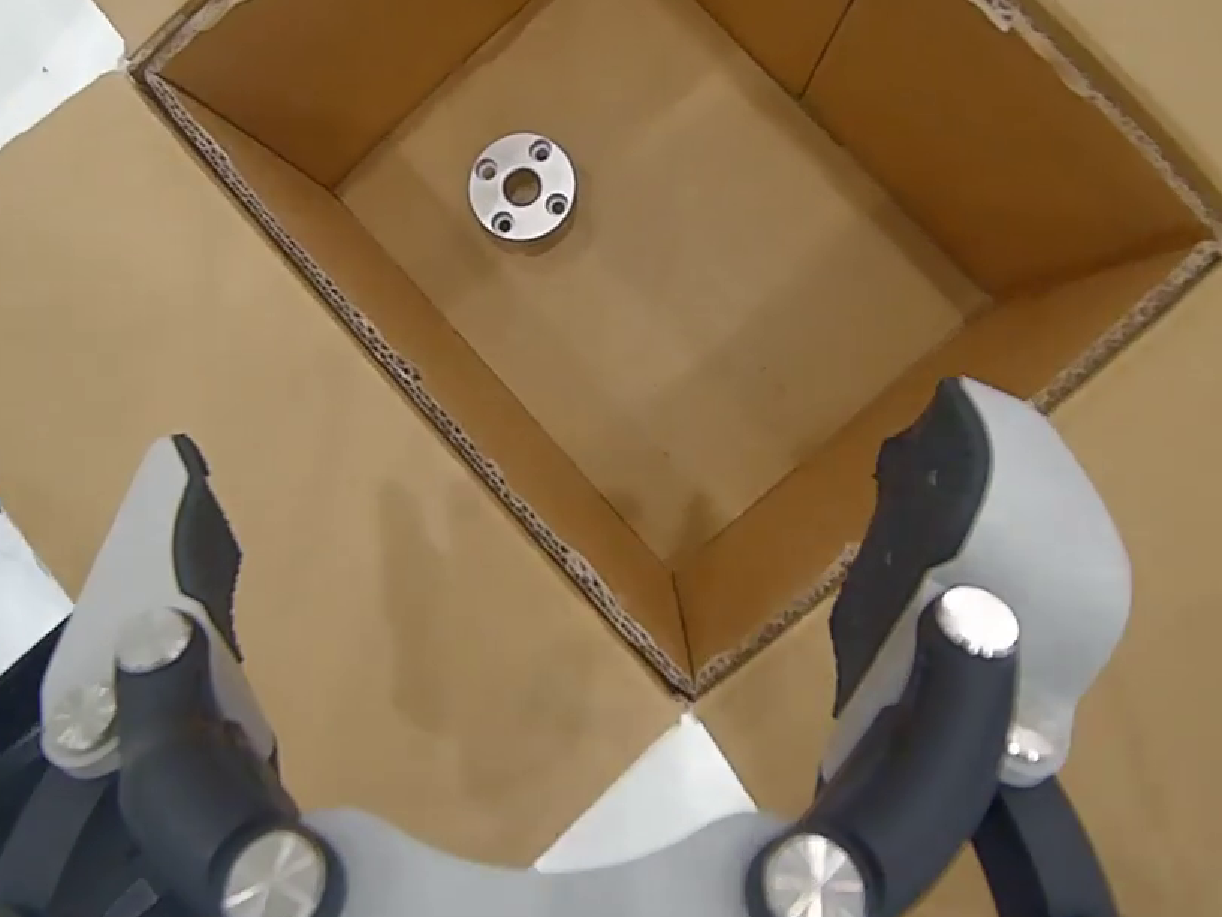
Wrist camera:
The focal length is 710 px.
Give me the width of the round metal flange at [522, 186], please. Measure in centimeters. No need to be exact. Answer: 6
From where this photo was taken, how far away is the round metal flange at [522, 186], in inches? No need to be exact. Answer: 15
